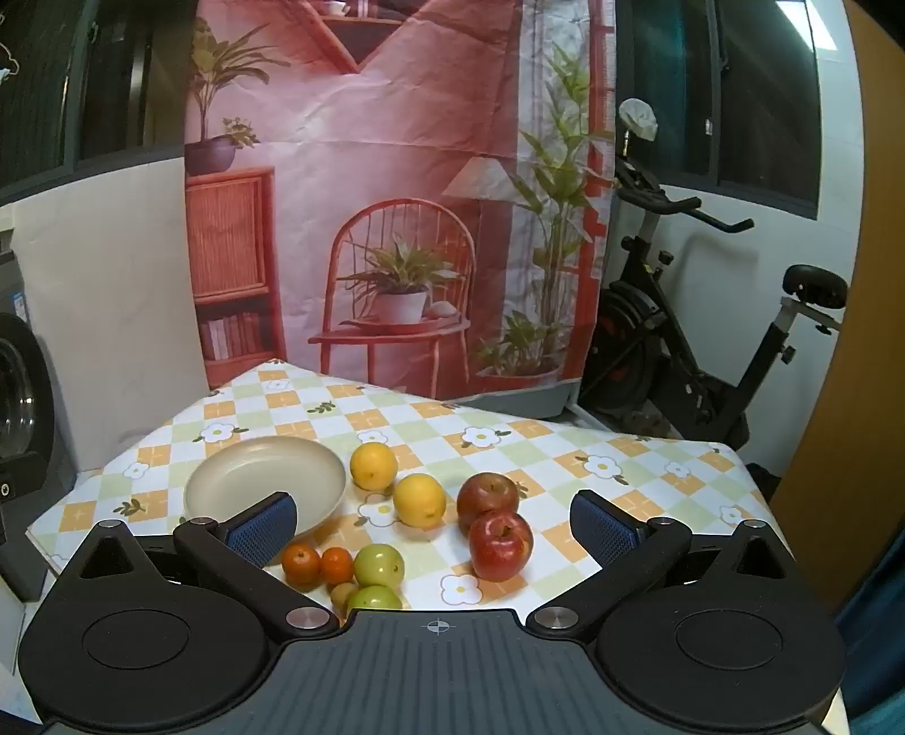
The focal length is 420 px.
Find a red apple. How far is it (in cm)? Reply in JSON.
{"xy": [501, 539], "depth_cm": 36.1}
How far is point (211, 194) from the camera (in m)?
0.774
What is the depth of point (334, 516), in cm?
45.0
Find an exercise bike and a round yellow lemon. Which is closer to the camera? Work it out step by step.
Exercise bike: at (642, 358), depth ≈ 134.0 cm
Round yellow lemon: at (372, 465), depth ≈ 46.6 cm
Comparison: 46.6 < 134.0
Closer to the camera: round yellow lemon
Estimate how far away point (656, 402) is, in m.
1.354
